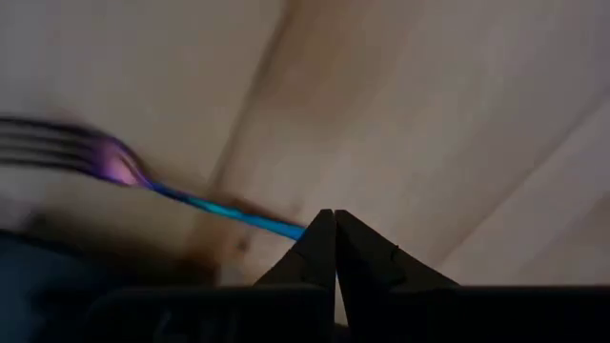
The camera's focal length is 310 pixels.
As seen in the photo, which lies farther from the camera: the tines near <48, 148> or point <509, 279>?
point <509, 279>
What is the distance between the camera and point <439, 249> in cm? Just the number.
18.6
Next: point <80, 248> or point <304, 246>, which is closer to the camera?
point <304, 246>
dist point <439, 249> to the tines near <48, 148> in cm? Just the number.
21.0
